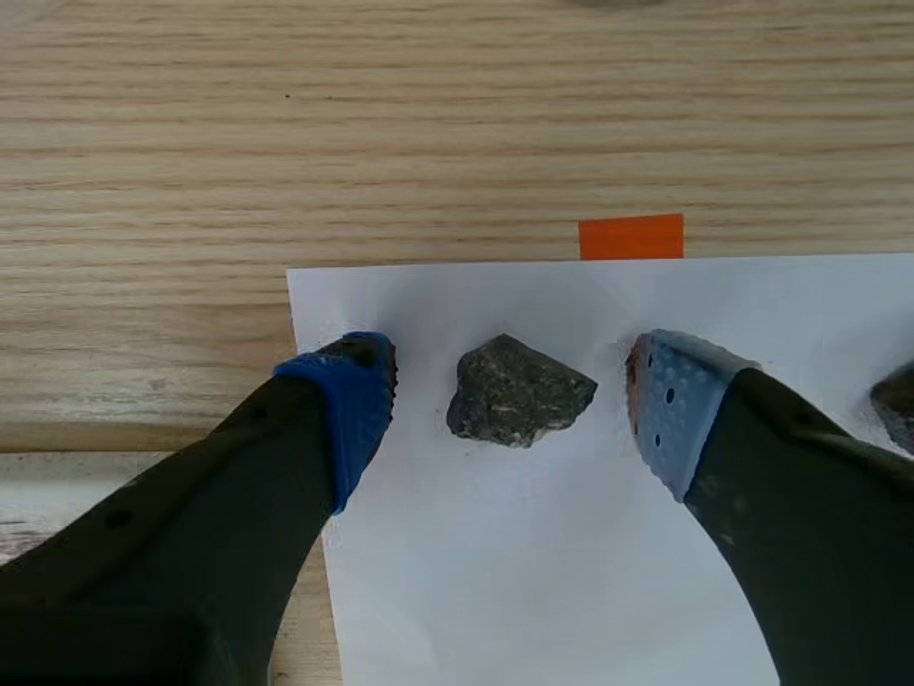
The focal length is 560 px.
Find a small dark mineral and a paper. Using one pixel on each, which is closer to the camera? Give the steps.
Small dark mineral: at (516, 396), depth ≈ 10.2 cm
Paper: at (544, 565), depth ≈ 13.8 cm
Compare the depths: 10.2 < 13.8
Closer: small dark mineral
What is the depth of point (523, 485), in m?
0.130
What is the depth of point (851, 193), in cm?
10.6
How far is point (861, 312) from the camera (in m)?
0.114
